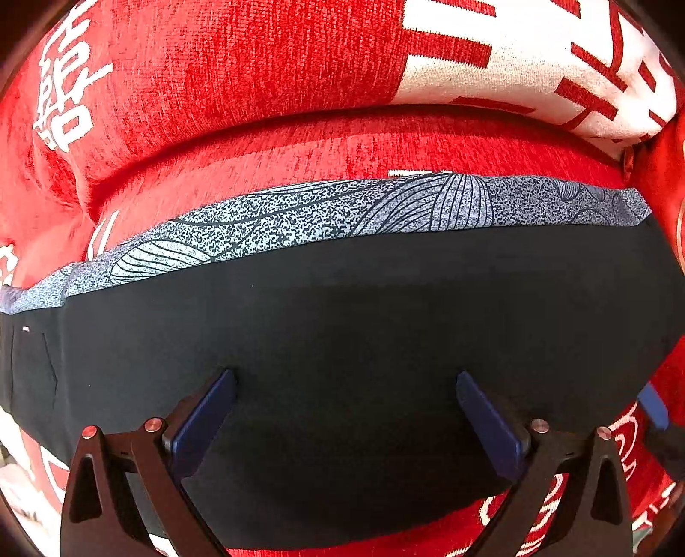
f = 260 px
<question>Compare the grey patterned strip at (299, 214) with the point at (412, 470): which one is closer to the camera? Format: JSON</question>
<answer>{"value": "point at (412, 470)"}</answer>
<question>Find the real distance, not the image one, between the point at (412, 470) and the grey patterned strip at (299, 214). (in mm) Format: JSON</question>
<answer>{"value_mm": 135}</answer>
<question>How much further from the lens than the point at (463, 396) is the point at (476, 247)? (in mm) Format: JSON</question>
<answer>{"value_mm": 29}</answer>
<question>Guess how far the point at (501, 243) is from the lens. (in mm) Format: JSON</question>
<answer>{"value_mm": 126}</answer>
